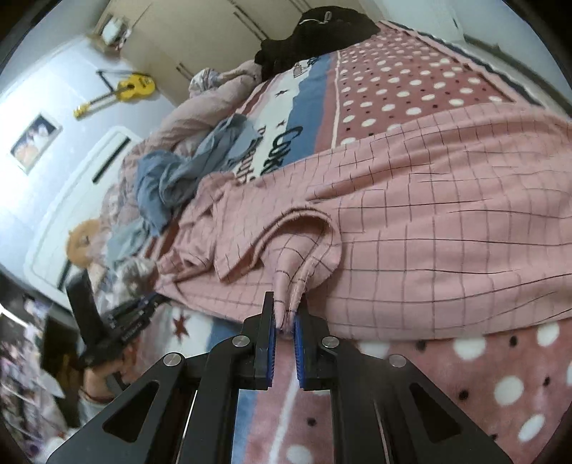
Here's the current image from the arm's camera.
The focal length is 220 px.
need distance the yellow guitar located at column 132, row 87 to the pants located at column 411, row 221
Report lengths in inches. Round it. 101 inches.
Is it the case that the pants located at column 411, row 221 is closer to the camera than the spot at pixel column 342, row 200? Yes.
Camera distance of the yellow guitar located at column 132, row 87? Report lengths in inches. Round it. 56 inches.
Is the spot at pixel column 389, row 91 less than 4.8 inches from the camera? No.
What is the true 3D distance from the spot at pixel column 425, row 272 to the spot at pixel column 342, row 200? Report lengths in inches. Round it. 3 inches.
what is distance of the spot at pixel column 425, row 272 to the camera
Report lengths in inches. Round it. 4 inches.
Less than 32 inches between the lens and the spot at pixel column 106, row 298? Yes.
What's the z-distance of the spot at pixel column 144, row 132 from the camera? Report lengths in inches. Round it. 65 inches.
